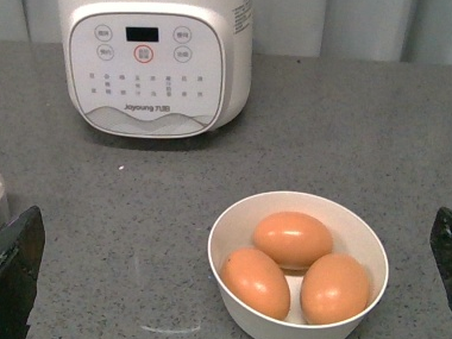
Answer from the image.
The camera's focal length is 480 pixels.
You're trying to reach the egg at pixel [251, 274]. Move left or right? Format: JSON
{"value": "right"}
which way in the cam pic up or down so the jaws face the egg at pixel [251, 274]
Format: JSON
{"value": "down"}
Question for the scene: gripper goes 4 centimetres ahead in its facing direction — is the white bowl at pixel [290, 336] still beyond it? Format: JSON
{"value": true}
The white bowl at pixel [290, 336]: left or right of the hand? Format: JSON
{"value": "right"}
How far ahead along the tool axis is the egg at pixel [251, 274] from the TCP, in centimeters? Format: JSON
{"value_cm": 14.0}
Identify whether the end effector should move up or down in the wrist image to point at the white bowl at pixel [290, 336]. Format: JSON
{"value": "down"}
